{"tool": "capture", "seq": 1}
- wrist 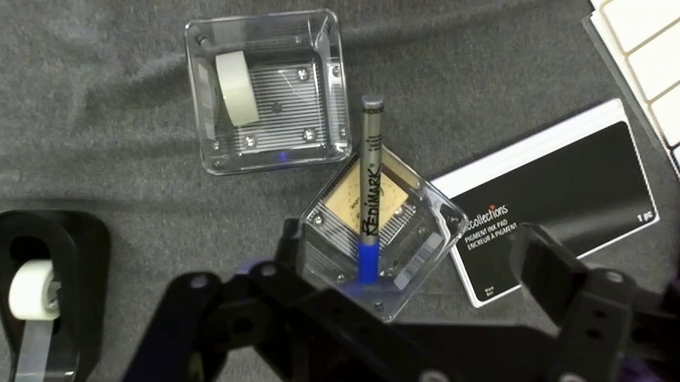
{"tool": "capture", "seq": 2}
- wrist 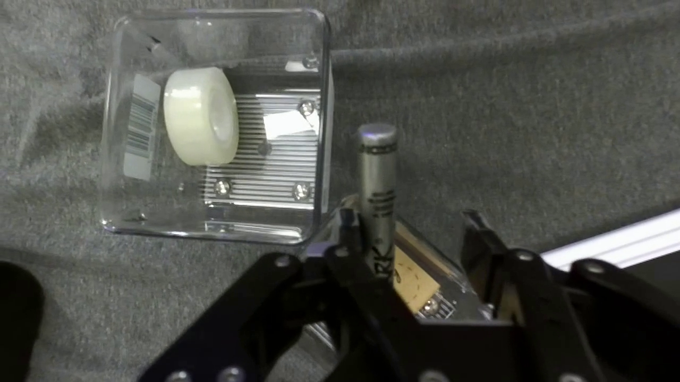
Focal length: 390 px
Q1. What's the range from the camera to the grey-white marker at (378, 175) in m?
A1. 0.144 m

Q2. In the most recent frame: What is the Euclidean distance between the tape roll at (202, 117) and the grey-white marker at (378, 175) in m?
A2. 0.107 m

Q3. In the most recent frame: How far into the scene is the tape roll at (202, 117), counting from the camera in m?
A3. 0.200 m

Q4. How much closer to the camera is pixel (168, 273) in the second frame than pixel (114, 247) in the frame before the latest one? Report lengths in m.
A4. 0.085 m

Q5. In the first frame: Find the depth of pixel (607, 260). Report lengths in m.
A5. 0.380 m

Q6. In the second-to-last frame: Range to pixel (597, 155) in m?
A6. 0.355 m

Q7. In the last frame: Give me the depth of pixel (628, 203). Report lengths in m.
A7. 0.234 m

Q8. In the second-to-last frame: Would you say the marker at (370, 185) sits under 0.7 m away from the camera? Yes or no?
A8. Yes

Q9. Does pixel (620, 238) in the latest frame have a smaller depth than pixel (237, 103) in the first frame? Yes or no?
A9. Yes

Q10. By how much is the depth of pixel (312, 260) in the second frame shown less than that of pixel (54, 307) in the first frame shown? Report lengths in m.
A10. 0.157 m

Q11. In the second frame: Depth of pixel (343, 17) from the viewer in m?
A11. 0.248 m

